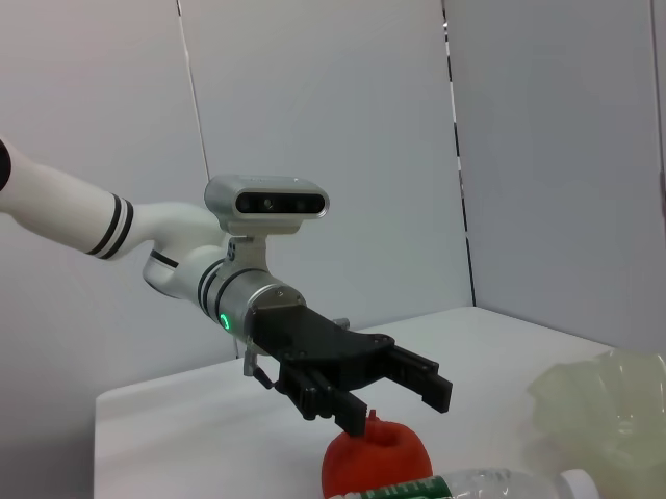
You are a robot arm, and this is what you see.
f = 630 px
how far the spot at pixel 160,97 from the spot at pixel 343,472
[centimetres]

approximately 60.0 cm

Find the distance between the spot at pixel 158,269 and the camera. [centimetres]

approximately 59.6 cm

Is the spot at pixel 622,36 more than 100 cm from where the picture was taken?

no

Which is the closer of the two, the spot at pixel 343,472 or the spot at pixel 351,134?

the spot at pixel 343,472

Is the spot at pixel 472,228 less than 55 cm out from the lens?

no

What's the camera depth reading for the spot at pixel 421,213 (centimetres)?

approximately 100.8 cm

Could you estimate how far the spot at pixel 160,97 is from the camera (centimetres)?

approximately 86.1 cm

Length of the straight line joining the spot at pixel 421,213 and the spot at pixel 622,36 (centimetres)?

approximately 41.5 cm

